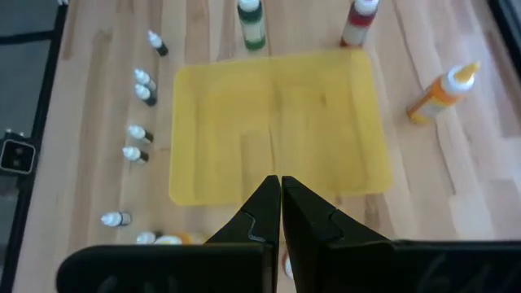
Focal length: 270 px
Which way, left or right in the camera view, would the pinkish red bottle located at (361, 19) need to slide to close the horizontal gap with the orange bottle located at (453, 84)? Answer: Right
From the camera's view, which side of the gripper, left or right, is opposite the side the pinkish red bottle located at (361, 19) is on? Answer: Left
